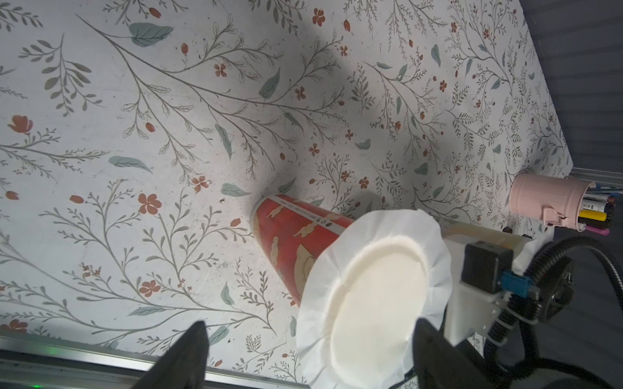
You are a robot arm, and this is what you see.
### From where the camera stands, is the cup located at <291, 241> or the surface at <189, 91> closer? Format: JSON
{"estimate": "cup located at <291, 241>"}

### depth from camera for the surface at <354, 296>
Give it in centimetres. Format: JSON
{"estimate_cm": 14}

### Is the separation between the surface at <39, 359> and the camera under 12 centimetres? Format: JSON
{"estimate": false}

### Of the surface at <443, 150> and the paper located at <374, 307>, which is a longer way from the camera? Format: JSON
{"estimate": "surface at <443, 150>"}

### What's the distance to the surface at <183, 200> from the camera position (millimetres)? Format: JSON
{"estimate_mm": 252}

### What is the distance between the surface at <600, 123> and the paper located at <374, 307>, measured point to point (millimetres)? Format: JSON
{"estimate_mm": 799}

